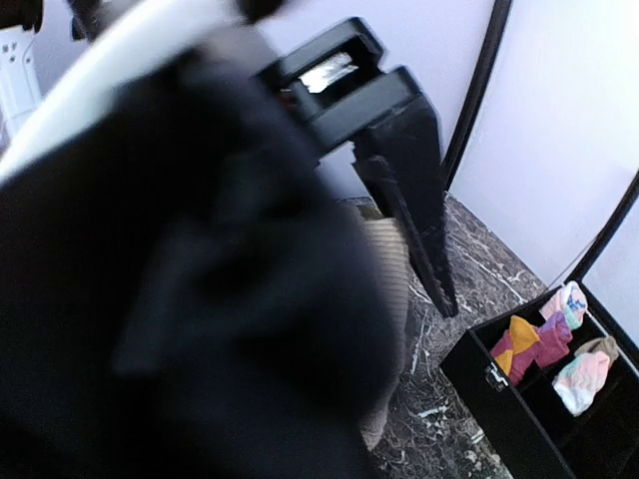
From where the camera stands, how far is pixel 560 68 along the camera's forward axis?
0.471 m

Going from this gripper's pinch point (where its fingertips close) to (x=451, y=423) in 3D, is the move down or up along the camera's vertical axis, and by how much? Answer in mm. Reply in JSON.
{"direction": "down", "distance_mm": 153}

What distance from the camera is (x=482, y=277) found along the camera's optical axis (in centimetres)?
53.8

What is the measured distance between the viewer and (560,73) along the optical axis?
47.3 centimetres

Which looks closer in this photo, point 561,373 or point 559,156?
point 561,373

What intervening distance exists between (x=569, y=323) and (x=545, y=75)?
0.470 meters

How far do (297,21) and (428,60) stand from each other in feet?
0.949

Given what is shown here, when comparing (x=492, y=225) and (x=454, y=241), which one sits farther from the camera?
(x=492, y=225)

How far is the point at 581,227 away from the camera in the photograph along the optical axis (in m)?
0.491

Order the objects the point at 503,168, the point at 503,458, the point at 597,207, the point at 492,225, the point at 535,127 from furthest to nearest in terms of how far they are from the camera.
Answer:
the point at 492,225 > the point at 503,168 > the point at 535,127 > the point at 597,207 > the point at 503,458

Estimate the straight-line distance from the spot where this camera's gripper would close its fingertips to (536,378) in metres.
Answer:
0.375

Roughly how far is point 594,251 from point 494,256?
218mm

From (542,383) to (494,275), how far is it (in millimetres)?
254

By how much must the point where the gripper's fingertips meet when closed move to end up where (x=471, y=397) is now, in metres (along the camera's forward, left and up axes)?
(0.242, -0.186, -0.129)

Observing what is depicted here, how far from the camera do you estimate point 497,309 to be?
1.583 ft

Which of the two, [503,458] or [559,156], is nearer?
[503,458]

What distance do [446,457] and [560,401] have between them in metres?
0.379

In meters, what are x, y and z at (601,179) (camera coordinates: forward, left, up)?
(0.442, -0.510, 0.108)

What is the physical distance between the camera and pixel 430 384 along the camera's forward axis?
1.196 ft

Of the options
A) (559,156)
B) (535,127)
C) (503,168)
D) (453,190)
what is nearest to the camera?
(559,156)

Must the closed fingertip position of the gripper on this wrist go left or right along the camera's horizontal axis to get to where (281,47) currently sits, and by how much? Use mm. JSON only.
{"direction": "left", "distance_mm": 46}

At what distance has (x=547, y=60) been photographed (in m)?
0.491

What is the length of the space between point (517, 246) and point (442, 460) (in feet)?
2.310

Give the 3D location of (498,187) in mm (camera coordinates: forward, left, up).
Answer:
(669, -414, 117)

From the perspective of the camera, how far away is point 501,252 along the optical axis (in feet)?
2.005

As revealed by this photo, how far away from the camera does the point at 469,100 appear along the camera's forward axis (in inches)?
26.62

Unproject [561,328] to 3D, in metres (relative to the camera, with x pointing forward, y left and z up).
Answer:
(0.329, -0.306, -0.107)
